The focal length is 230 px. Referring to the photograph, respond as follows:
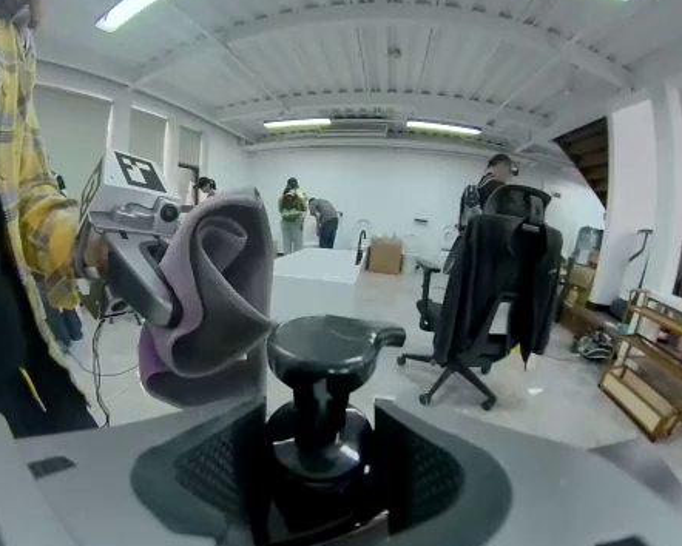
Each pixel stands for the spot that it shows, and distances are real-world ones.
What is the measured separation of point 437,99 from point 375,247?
2.676 metres

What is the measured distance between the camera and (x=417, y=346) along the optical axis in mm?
1833

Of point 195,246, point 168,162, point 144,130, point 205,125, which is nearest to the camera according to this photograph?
point 195,246

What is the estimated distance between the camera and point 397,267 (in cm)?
444.0

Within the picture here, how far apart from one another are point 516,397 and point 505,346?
1.819 feet

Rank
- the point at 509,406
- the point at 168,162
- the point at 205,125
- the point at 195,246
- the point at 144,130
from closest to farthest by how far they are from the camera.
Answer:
the point at 195,246, the point at 509,406, the point at 144,130, the point at 168,162, the point at 205,125

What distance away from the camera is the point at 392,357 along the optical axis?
5.404 ft

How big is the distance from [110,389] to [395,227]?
4.867 m

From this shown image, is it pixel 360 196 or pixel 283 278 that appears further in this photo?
pixel 360 196

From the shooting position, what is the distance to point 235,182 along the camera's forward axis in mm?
4761

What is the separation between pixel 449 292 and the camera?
96.7 cm

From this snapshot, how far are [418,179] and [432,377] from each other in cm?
407.5

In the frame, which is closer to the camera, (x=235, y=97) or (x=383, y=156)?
(x=235, y=97)

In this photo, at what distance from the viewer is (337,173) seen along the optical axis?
4749 millimetres

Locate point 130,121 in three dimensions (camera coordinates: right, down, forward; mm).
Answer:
(-2840, -2185, 2178)

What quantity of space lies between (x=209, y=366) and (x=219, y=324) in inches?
1.39

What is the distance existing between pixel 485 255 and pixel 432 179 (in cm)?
413.1

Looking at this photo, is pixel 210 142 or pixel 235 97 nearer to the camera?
pixel 235 97

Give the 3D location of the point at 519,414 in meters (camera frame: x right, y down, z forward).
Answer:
(1.063, 0.800, 1.058)

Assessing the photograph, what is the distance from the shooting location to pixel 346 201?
484.5 centimetres

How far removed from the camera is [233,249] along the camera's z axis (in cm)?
13.8

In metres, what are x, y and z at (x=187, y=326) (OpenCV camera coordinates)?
(-0.096, 0.033, 0.125)

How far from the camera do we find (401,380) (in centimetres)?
138.5
